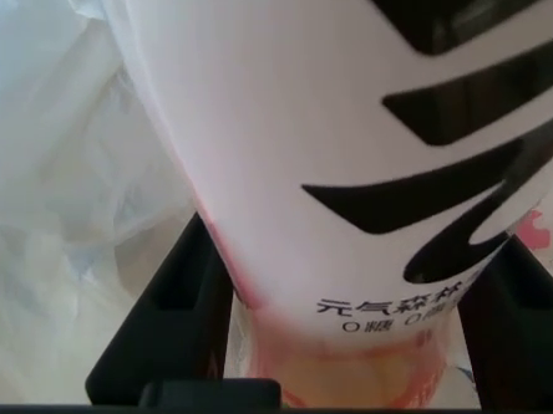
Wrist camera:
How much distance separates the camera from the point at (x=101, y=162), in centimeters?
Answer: 14.4
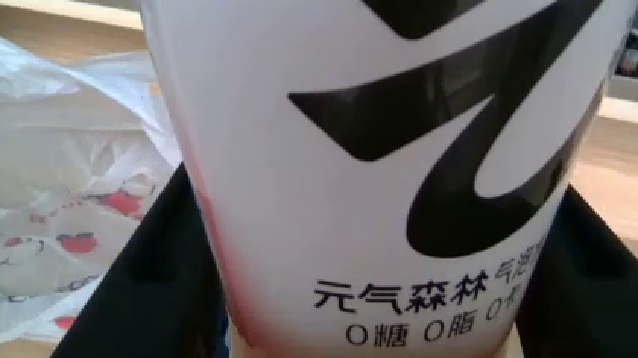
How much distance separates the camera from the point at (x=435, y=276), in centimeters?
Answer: 6.9
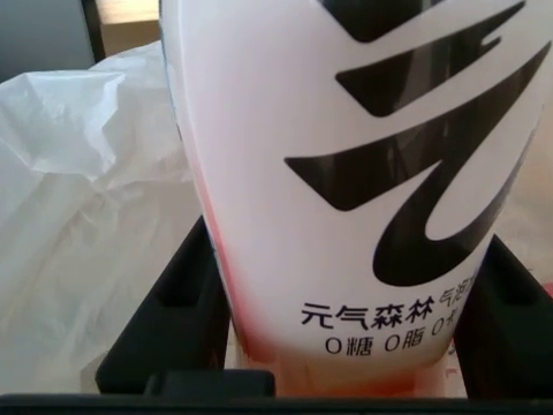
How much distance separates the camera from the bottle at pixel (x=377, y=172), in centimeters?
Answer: 5.2
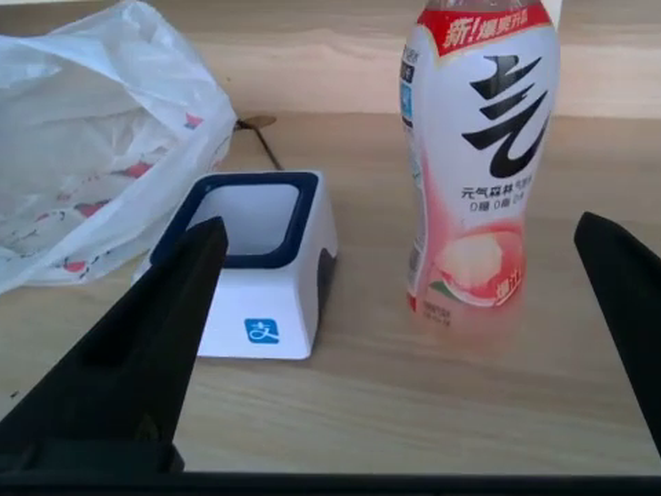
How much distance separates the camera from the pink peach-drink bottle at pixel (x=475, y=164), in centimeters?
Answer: 17.8
